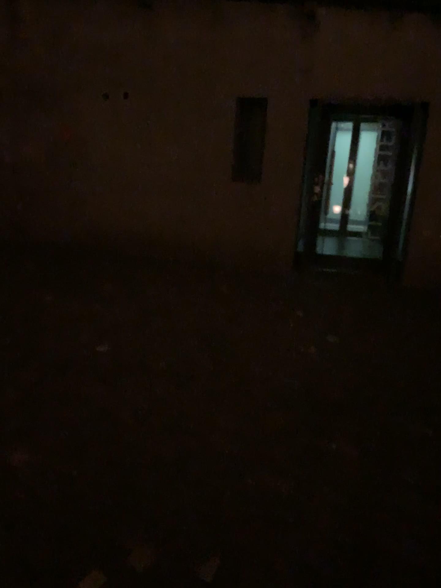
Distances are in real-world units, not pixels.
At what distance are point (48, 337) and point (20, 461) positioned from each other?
1410 millimetres

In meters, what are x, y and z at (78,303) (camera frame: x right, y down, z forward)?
(-1.21, 0.13, 4.23)

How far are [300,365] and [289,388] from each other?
1.16ft

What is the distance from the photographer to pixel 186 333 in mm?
3756

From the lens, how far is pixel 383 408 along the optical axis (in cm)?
281

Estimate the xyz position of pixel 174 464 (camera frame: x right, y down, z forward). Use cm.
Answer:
(-21, 81, 226)

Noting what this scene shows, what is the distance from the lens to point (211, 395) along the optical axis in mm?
2881

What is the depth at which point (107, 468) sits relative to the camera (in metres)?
2.21

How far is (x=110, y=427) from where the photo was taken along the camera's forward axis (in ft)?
8.26

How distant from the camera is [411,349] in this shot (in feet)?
12.0

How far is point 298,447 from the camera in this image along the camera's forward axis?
2418 mm

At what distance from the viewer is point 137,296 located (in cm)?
448

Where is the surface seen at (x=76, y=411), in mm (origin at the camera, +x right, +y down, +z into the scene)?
(-772, 664, 2650)

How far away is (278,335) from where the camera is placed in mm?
3799

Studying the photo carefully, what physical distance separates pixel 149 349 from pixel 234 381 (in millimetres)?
715
